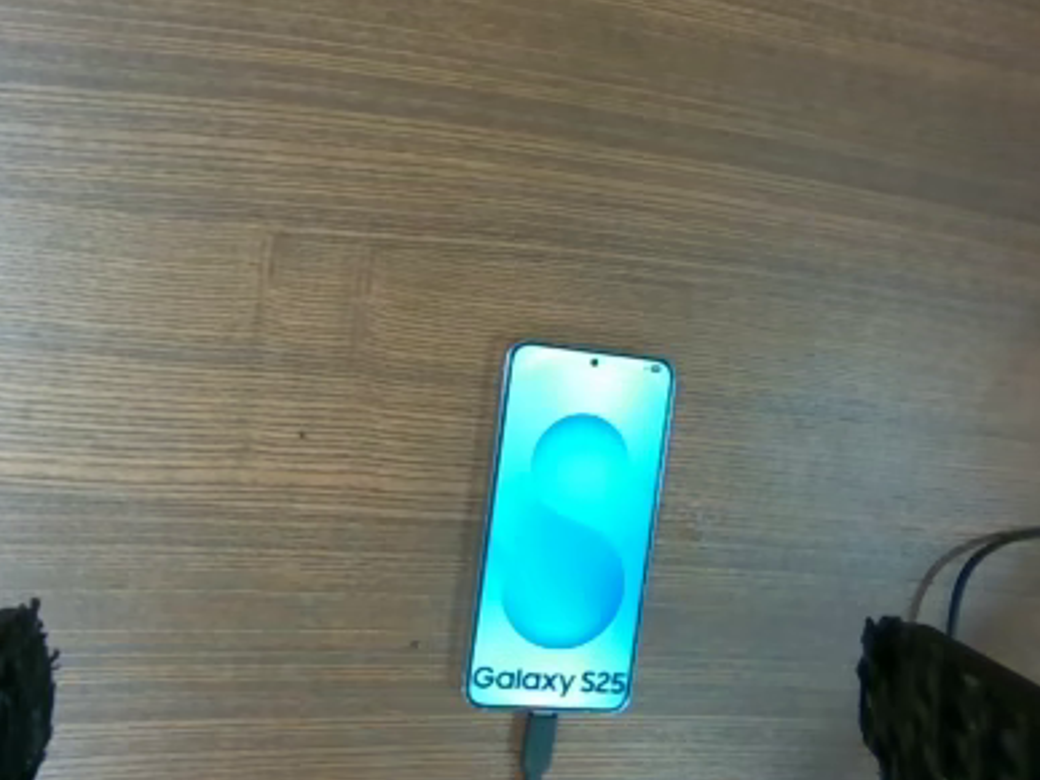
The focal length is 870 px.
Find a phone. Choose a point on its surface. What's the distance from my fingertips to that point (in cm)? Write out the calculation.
Where the fingertips would meet: at (464, 663), depth ≈ 9.5 cm
Phone: at (588, 398), depth ≈ 34.4 cm
Forward = object depth - fingertip depth = 34.4 - 9.5 = 24.9 cm
Right of the fingertips ≈ 4.6 cm
Down from the fingertips ≈ -1.7 cm
Distance = sqrt(forward^2 + right^2 + down^2) = sqrt(24.9^2 + 4.6^2 + (-1.7)^2) = 25.4 cm
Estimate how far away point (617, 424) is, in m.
0.35
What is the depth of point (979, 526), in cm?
40.1
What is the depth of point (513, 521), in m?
0.34
